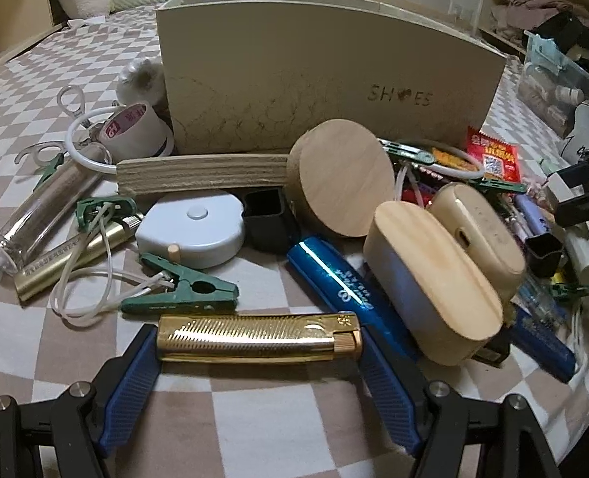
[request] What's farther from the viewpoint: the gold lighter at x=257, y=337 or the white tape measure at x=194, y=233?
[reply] The white tape measure is farther.
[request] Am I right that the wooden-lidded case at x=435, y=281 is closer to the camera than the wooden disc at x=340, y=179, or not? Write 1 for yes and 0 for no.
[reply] 1
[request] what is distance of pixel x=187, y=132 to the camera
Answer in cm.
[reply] Estimated at 19.5 centimetres.
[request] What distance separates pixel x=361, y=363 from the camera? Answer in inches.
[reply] Its depth is about 4.2 inches.
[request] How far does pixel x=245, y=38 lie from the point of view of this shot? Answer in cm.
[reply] It's about 15.4 centimetres away.
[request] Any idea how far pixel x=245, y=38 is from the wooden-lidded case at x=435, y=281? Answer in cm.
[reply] It comes to 17.1 centimetres.
